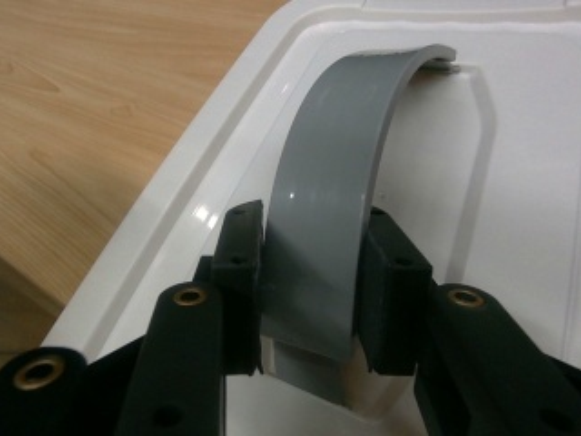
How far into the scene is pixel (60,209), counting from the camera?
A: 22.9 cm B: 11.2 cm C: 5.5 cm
A
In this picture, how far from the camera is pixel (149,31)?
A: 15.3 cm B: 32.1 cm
B
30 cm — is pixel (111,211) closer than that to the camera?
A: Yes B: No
A
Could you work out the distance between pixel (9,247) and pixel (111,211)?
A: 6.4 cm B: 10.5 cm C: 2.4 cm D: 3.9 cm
A
